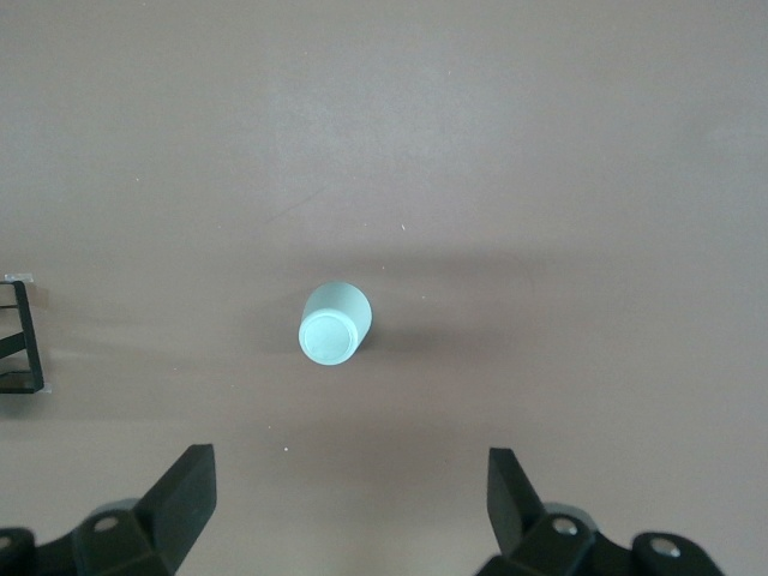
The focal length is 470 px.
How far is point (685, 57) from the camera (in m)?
0.459
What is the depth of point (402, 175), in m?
0.487
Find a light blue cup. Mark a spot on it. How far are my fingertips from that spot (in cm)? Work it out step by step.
Where the fingertips would meet: pixel (356, 458), depth: about 16.4 cm
Light blue cup: pixel (337, 317), depth: about 43.2 cm
Forward = object depth - fingertip depth = 43.2 - 16.4 = 26.8 cm
Right of the fingertips: about -3.5 cm
Down from the fingertips: about -3.4 cm
Straight-line distance = sqrt(forward^2 + right^2 + down^2) = sqrt(26.8^2 + (-3.5)^2 + (-3.4)^2) = 27.2 cm
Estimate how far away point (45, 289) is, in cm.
51.7
